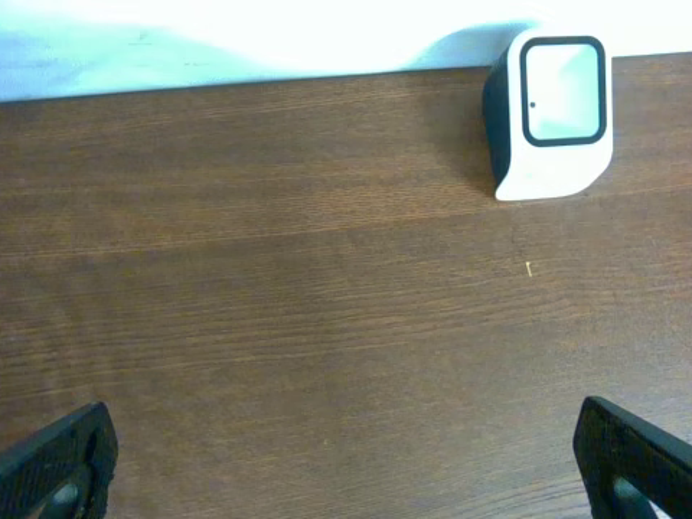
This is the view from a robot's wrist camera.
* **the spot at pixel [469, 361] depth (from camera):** 0.398 m
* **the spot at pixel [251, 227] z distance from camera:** 0.408 m
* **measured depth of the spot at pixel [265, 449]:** 0.368 m
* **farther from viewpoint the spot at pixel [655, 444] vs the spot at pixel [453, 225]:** the spot at pixel [453, 225]
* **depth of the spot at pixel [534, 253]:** 0.425 m
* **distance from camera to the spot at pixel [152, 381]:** 0.372 m
